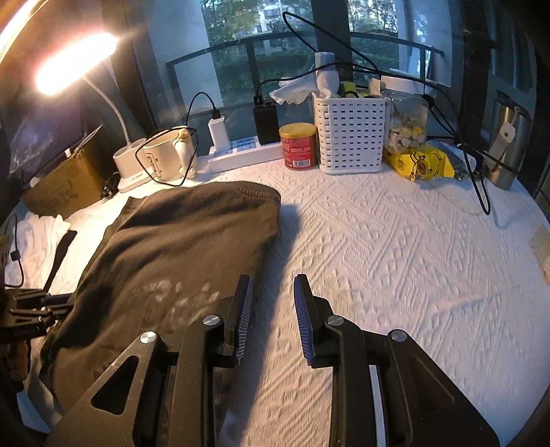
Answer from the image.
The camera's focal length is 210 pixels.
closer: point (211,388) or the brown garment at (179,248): point (211,388)
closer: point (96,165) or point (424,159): point (424,159)
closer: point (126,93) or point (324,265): point (324,265)
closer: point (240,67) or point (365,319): point (365,319)
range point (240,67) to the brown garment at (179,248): 36.6 cm
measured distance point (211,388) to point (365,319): 13.9 cm
